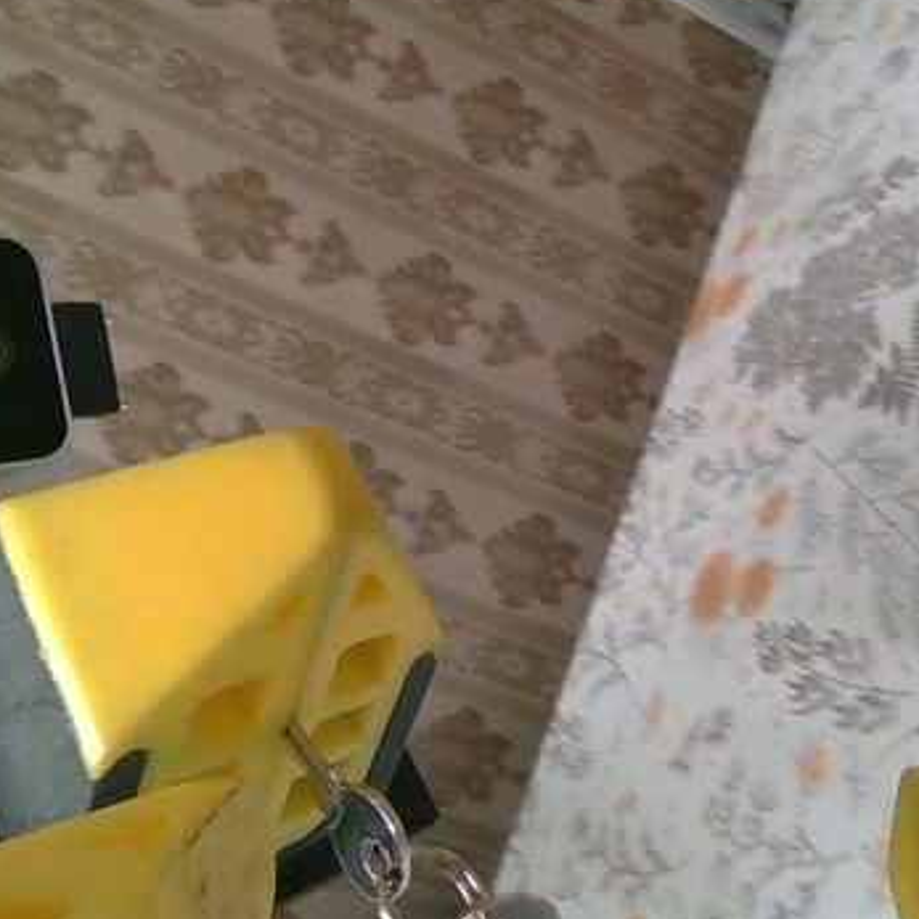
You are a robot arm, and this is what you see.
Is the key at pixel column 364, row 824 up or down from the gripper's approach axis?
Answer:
down
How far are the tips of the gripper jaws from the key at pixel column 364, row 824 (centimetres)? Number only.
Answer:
5.6
